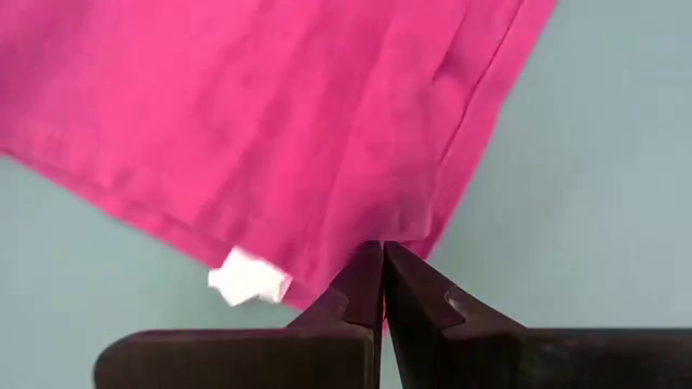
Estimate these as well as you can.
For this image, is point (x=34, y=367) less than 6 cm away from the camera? no
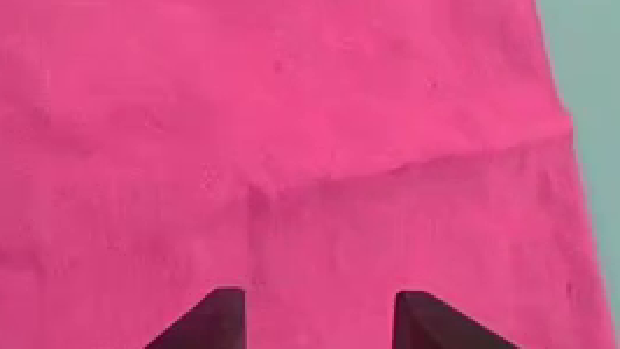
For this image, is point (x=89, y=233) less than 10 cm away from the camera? no
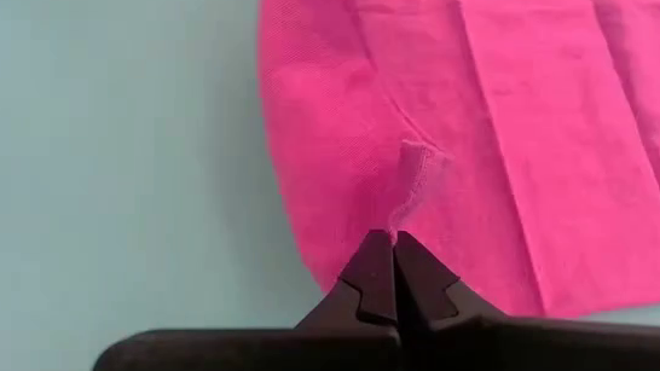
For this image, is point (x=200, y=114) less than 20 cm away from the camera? no
